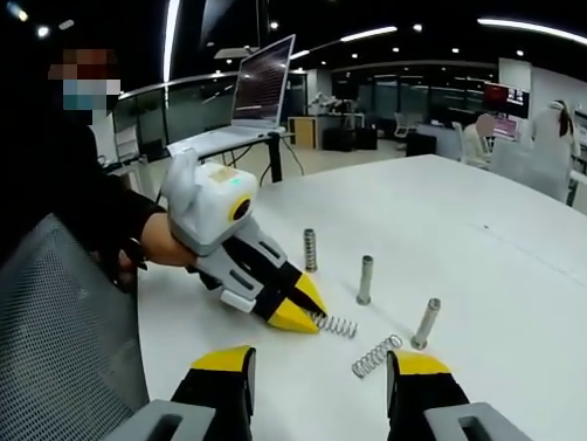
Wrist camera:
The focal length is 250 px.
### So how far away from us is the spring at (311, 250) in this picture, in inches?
About 11.9 in

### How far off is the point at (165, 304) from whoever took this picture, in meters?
About 0.276 m

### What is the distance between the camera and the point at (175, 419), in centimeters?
About 5.1 cm

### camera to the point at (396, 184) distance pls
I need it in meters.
About 0.620 m

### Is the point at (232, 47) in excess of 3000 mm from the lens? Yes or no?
Yes

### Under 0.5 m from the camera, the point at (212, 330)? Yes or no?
Yes

